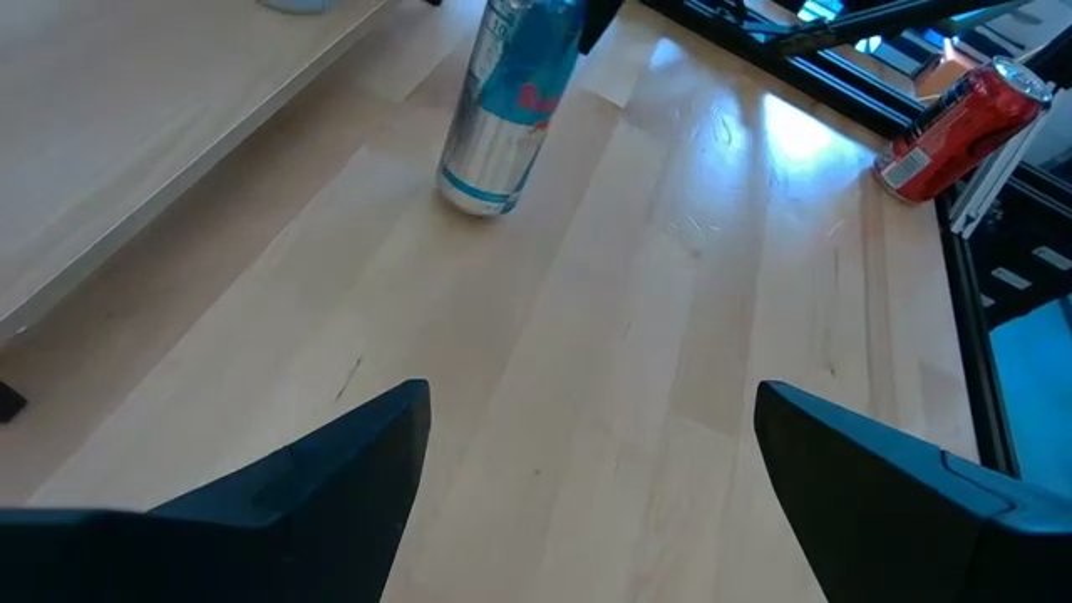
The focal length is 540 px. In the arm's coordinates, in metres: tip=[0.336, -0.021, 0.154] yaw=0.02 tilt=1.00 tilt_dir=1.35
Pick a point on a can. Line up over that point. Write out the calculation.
Can: pixel (499, 118)
Spot straight below the gripper: (439, 551)
Offset right in the image: about -0.004 m
Offset up in the image: about 0.189 m
Image right, in the arm's axes = (cos(yaw), sin(yaw)) = (cos(0.02), sin(0.02)) = (1.000, 0.020)
Image up, in the arm's axes = (-sin(yaw), cos(yaw)) = (-0.020, 1.000)
Move = offset right * image right + offset up * image up = -0.004 * (1.000, 0.020) + 0.189 * (-0.020, 1.000) = (-0.008, 0.189) m
Target = tip + move = (0.336, -0.021) + (-0.008, 0.189) = (0.328, 0.168) m
Length of the move = sqrt((-0.008)^2 + 0.189^2) = 0.189 m
Lined up before moving (within 0.02 m)? 0.189 >= 0.02, so no
